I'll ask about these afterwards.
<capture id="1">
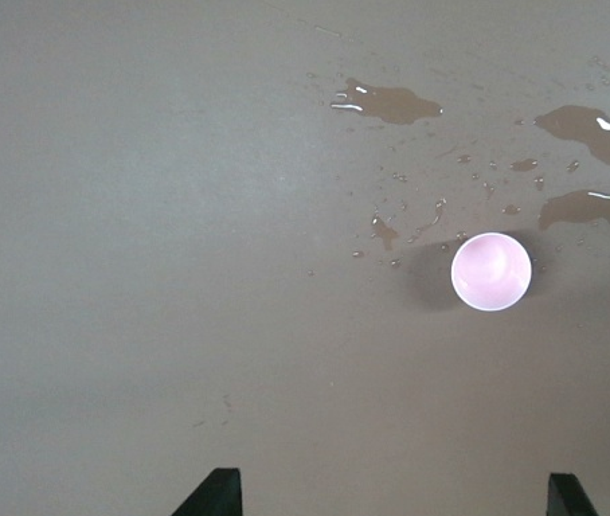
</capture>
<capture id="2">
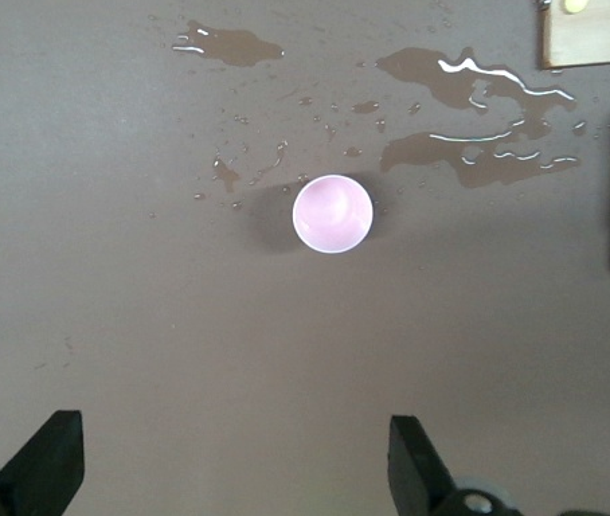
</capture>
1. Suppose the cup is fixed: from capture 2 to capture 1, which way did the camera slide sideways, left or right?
left
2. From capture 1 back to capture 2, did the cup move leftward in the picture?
yes
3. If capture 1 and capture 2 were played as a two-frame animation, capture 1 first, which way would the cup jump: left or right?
left
